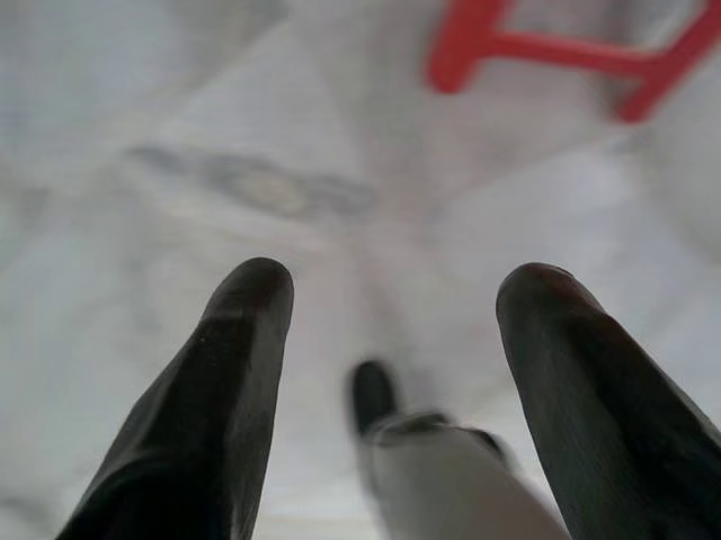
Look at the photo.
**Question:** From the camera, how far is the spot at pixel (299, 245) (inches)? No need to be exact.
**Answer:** The depth is 25 inches.

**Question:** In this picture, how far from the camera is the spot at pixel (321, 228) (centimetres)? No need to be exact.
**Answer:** Approximately 63 centimetres.

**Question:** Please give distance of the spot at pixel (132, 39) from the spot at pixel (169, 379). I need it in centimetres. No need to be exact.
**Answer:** I get 88 centimetres.

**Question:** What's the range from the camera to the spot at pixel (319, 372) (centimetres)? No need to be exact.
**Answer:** It's about 61 centimetres away.

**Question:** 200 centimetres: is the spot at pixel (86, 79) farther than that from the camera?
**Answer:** no

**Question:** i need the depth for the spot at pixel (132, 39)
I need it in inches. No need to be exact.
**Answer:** Approximately 30 inches.

